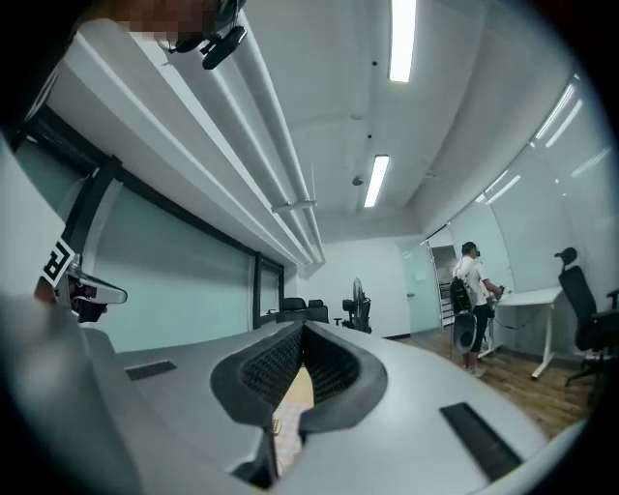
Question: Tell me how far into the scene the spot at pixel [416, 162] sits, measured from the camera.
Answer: The depth is 2.188 metres.

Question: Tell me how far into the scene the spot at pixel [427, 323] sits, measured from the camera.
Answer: The depth is 2.626 metres.

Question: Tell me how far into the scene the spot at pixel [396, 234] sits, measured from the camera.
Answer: The depth is 3.475 metres.

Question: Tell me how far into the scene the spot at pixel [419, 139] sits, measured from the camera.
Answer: The depth is 1.727 metres.

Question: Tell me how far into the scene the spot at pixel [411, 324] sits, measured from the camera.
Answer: The depth is 2.734 metres.

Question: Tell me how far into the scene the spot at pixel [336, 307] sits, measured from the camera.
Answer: The depth is 3.189 metres.

